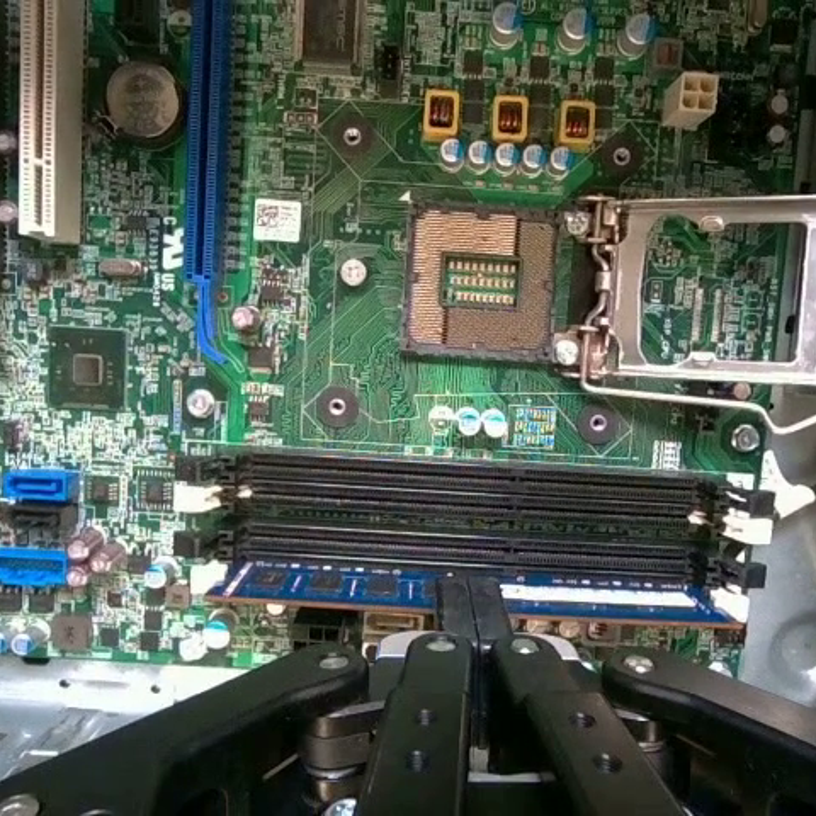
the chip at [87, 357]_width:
2.1 centimeters.
